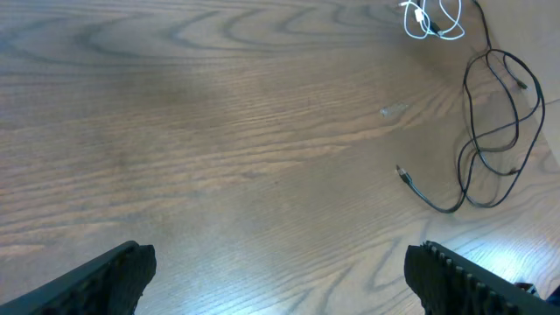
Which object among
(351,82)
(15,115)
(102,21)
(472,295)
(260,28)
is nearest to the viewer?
(472,295)

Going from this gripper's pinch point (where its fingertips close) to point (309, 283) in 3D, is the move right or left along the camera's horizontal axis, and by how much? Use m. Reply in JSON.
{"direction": "right", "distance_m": 0.041}

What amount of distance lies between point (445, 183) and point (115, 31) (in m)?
0.644

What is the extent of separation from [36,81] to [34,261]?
214 millimetres

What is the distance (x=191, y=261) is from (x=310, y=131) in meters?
0.270

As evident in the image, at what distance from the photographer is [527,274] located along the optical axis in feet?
1.990

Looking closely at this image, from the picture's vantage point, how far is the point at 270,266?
0.401 meters

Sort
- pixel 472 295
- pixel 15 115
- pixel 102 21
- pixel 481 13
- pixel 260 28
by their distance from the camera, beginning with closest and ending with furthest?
pixel 472 295, pixel 15 115, pixel 102 21, pixel 260 28, pixel 481 13

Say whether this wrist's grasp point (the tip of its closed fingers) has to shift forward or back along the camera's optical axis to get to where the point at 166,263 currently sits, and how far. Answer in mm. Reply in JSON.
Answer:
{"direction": "forward", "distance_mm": 257}

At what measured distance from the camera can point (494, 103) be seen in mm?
724

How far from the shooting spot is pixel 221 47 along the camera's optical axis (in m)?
0.460

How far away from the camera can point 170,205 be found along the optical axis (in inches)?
14.63

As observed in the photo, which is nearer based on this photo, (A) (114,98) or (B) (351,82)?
(A) (114,98)

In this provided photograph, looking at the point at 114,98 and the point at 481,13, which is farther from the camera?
the point at 481,13

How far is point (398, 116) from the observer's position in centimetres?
57.6

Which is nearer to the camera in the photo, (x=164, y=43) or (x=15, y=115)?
(x=15, y=115)

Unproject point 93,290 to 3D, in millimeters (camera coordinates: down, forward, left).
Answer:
(31, 65, 44)

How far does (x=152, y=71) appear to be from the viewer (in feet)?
1.335

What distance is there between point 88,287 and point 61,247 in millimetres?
332

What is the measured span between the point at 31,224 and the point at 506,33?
1117 millimetres

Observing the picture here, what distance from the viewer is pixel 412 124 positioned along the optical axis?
1.921 feet

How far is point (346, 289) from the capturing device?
1.434ft

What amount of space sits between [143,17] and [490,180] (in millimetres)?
762

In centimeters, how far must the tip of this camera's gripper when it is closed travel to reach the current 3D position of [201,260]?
31.0

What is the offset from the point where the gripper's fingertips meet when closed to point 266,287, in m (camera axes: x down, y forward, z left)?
(0.146, 0.297, 0.021)

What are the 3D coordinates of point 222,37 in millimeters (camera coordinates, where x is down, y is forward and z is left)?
(-199, 466, 98)

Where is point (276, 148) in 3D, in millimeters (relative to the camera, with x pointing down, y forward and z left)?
(-15, 452, 10)
